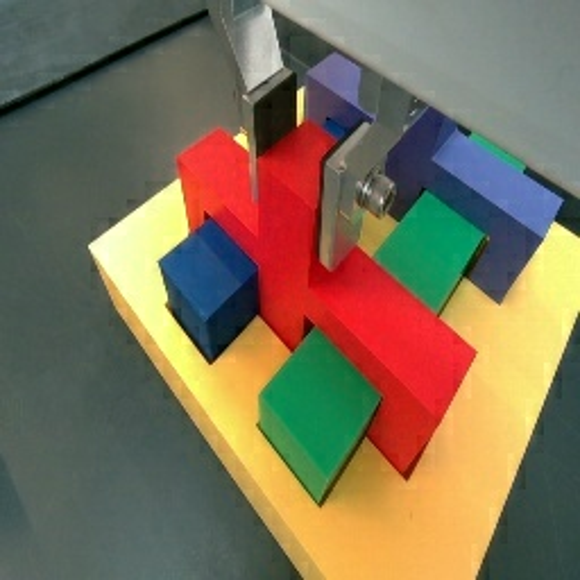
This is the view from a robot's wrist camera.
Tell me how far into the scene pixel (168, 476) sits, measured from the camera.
20.4 cm.
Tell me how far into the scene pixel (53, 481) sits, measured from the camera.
20.0 cm.
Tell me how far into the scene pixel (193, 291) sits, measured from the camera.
16.5 cm.
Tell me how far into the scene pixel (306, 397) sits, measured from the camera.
14.3 cm.
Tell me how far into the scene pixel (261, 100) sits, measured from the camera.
12.2 cm.
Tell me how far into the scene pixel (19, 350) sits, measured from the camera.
23.5 cm.
